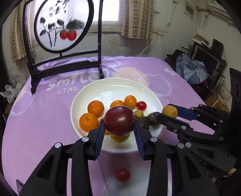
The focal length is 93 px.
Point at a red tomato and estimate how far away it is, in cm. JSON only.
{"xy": [122, 175], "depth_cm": 13.5}
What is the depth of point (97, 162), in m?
0.167
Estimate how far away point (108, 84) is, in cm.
32.4
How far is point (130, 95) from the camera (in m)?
0.263
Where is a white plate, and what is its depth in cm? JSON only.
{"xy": [114, 84], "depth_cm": 32.9}
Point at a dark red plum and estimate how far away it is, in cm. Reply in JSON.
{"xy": [119, 120], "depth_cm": 9.6}
